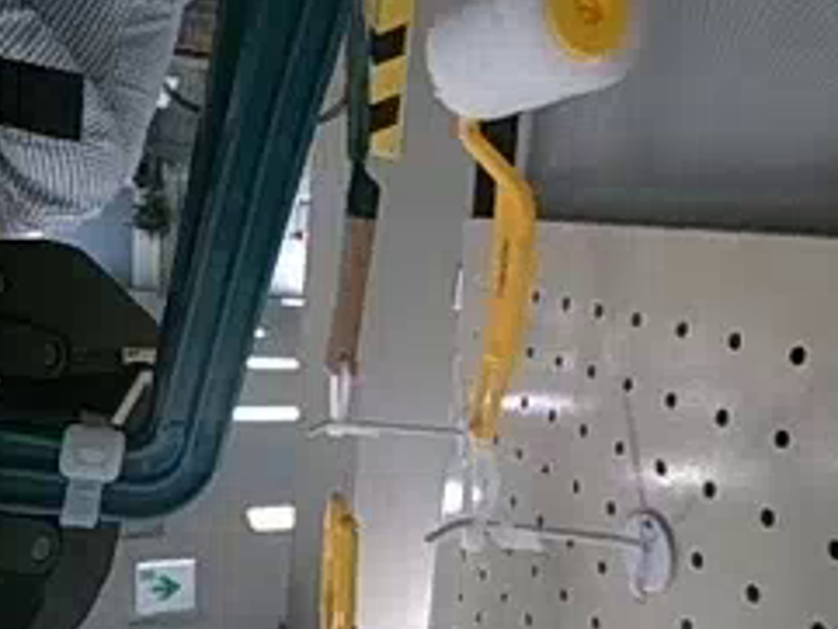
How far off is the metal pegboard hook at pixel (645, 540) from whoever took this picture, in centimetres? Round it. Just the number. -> 32
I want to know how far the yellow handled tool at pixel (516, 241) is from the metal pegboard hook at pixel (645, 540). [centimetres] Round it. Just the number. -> 14
